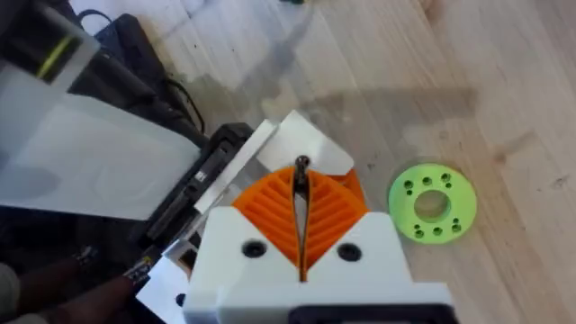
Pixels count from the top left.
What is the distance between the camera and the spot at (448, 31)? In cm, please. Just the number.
33.8
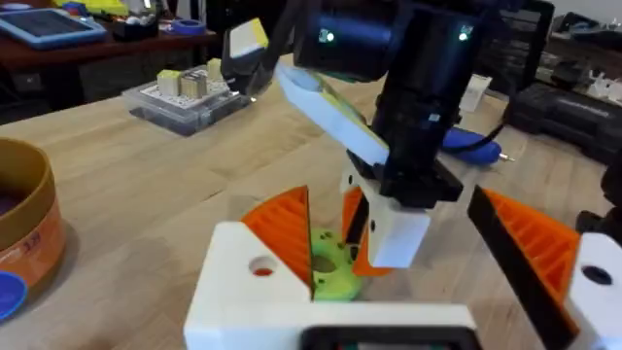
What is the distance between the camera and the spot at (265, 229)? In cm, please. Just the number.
12.6
